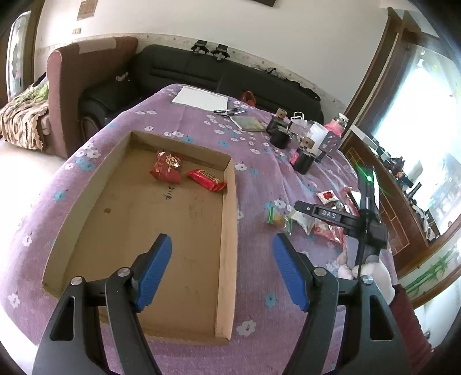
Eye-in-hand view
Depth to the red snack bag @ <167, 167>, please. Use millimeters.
279 millimeters.
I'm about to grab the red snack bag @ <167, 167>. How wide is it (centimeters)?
4.6 centimeters.
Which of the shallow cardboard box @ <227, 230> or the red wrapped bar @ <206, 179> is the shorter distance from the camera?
The shallow cardboard box.
